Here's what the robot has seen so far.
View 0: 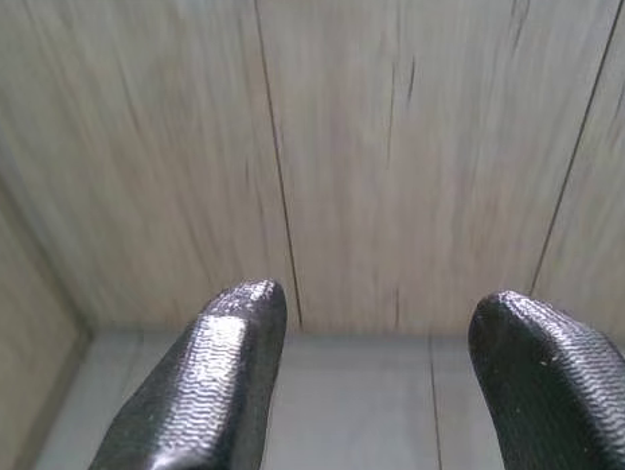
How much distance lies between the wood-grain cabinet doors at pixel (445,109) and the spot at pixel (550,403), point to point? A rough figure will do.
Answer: 621 mm
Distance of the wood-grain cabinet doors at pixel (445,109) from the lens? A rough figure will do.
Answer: 652 mm
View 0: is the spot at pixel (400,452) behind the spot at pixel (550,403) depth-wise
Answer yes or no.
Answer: yes
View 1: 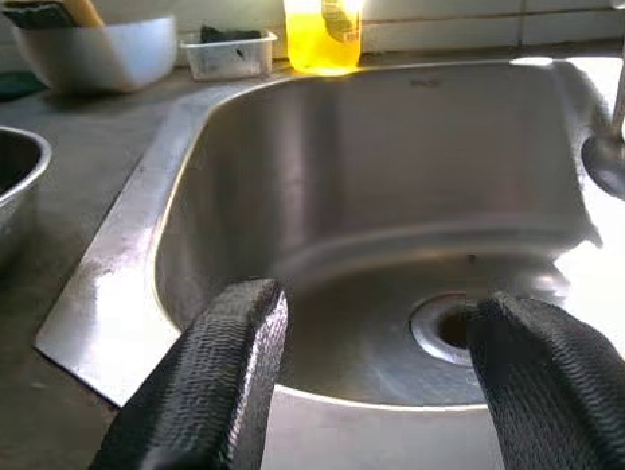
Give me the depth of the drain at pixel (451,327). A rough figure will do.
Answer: 482 mm
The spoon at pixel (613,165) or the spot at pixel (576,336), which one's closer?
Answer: the spot at pixel (576,336)
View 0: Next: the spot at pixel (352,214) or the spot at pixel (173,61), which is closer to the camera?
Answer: the spot at pixel (173,61)
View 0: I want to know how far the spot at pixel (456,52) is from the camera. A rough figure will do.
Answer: 603 mm
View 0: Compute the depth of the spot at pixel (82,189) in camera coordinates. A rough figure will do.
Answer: 817 mm
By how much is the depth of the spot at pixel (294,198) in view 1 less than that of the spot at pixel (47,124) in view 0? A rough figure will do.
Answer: 232 mm
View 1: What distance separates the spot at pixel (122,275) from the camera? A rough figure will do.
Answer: 191 mm
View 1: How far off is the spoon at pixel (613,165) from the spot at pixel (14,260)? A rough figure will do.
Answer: 495 mm
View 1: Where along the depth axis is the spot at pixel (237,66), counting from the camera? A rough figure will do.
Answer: 489 mm
